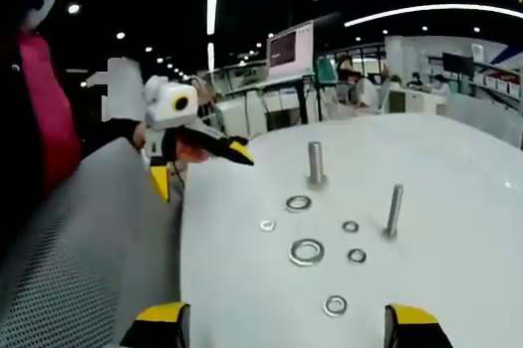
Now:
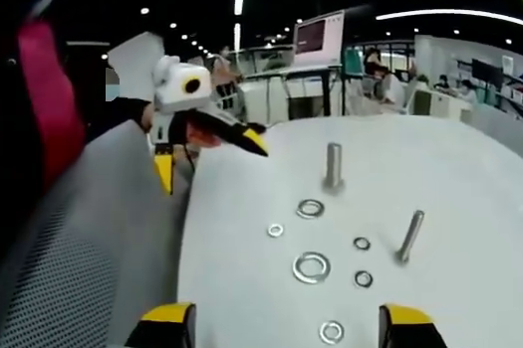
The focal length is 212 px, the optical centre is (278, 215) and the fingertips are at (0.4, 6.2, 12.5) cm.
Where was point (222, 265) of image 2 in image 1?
[220, 262]
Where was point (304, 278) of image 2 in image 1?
[300, 261]
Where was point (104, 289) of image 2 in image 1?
[106, 291]
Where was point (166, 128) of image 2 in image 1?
[159, 143]
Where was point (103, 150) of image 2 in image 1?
[99, 163]
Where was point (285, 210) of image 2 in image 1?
[274, 207]
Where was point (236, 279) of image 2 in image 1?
[235, 272]
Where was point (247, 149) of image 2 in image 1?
[234, 160]
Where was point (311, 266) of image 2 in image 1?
[305, 251]
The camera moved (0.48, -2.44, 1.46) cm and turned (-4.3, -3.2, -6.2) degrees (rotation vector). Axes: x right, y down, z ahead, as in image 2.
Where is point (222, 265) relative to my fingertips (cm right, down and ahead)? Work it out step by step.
In image 1: (220, 262)
Lens distortion: small
Corrected for the turn = (220, 262) rotated by (4.3, 3.2, 6.2) degrees = (229, 239)
Parallax in y = 239 - 265 = -26 px
Pixels from centre = 239 - 215 = 24 px
Depth = (focal length · move down - pixels from centre · move ahead) / parallax = (212 · (-2.44) - 24 · 1.46) / (-26) = (-517.28 - 35.04) / (-26) = -552.32 / (-26) = 21.2 cm
Right of the camera ≈ -5.8 cm
Down from the camera ≈ 5.3 cm
From the fingertips = (right, down, depth) - fingertips = (-5.8, 5.3, 21.2) - (0.4, 6.2, 12.5) = (-6.2, -0.9, 8.7) cm
If I closed now, would that point be between the fingertips? no
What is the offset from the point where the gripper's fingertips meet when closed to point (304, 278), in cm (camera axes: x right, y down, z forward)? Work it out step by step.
In image 1: (300, 261)
Lens distortion: small
Corrected for the turn = (300, 261) rotated by (4.3, 3.2, 6.2) degrees = (307, 248)
Parallax in y = 248 - 278 = -30 px
Pixels from centre = 248 - 215 = 33 px
Depth = (focal length · move down - pixels from centre · move ahead) / parallax = (212 · (-2.44) - 33 · 1.46) / (-30) = (-517.28 - 48.18) / (-30) = -565.46 / (-30) = 18.8 cm
Right of the camera = (x - centre x) · depth / focal length = (304 - 278) · 18.8 / 212 = 2.3 cm
Down from the camera = (y - centre y) · depth / focal length = (278 - 215) · 18.8 / 212 = 5.6 cm
From the fingertips = (right, down, depth) - fingertips = (2.3, 5.6, 18.8) - (0.4, 6.2, 12.5) = (1.9, -0.6, 6.3) cm
If I closed now, would that point be between the fingertips? no
